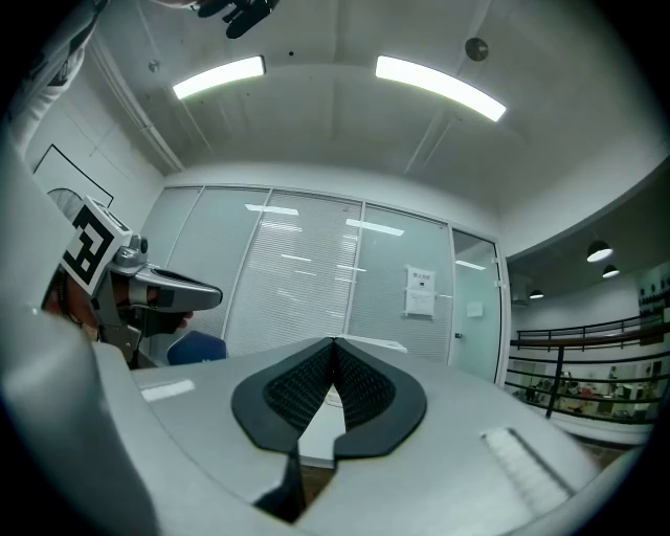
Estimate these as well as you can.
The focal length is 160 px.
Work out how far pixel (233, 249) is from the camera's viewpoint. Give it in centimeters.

It's about 143.1 cm away.

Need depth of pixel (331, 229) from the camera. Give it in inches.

Roughly 61.0 in from the viewpoint.

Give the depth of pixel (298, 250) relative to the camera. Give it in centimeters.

It's roughly 146.5 cm from the lens.

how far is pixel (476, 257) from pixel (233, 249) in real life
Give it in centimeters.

I get 283.0 cm.

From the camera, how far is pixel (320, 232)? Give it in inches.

It's 60.3 in away.

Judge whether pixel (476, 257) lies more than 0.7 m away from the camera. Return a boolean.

true

